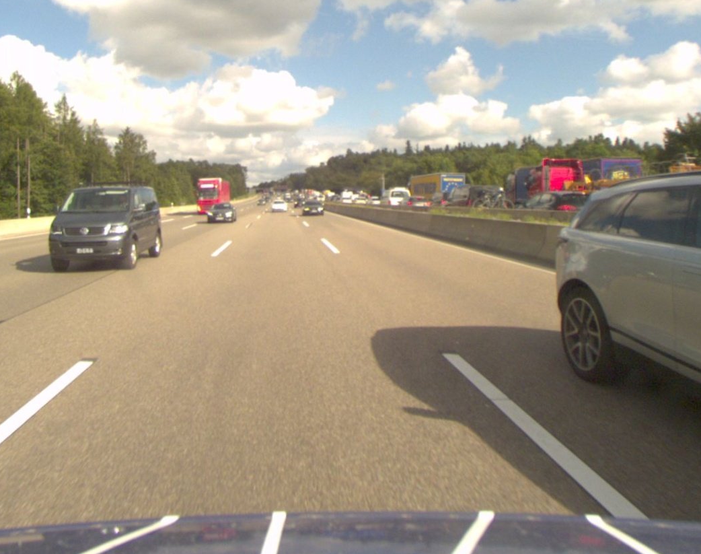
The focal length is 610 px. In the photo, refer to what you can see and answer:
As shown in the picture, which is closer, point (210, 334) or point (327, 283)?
point (210, 334)

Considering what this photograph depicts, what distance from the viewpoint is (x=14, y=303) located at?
9.88 metres

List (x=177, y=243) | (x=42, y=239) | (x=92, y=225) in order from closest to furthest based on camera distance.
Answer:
(x=92, y=225) < (x=177, y=243) < (x=42, y=239)

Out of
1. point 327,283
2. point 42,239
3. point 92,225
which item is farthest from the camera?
point 42,239

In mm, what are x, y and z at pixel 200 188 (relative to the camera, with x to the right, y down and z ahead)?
(-17251, -9895, 65882)

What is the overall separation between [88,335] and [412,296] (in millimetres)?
5239

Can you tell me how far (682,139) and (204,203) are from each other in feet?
153

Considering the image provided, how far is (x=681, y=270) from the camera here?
15.4 ft

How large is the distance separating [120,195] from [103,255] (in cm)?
200

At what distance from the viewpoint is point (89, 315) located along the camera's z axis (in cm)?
892

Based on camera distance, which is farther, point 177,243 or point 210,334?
point 177,243

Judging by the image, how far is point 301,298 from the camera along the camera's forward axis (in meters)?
10.3

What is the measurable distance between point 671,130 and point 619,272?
196 feet

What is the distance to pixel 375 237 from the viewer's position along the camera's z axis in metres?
24.6

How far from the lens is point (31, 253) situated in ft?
64.3

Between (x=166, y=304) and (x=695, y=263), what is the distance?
7.53 metres

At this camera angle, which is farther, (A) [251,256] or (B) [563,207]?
(A) [251,256]

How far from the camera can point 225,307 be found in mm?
9523

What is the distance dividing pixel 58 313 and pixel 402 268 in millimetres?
7604

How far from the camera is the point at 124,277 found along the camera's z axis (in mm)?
13342

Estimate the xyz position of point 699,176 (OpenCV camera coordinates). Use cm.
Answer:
(1352, -416, 2580)

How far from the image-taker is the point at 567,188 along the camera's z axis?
3768 centimetres

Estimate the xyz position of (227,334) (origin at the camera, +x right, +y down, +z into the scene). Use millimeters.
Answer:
(-1620, 698, 7706)
